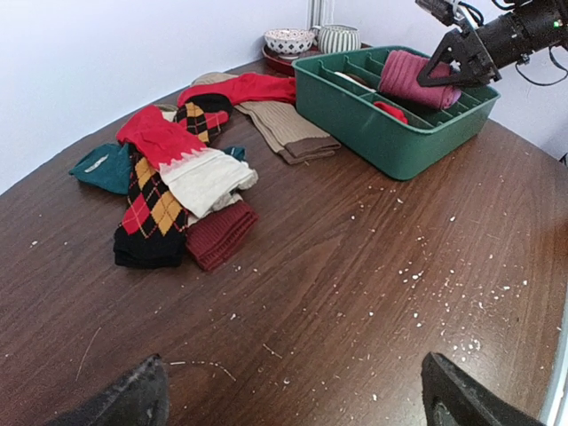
[INFO] 3D dist the plain sock at 102,169 to the argyle sock at 151,209 (cm): 13
[INFO] the plain sock at 102,169 depth (from camera) (cm): 34
[INFO] the argyle sock at 151,209 distance to camera (cm): 29
[INFO] the spot at pixel 456,359 distance from lens (cm): 21
[INFO] the dark brown counter at 355,266 depth value (cm): 27
[INFO] the spot at pixel 484,55 to the dark brown counter at 355,266 straight line (cm): 26
[INFO] the spot at pixel 276,273 z distance from camera (cm): 27
[INFO] the spot at pixel 456,359 distance from the spot at pixel 201,158 (cm): 32
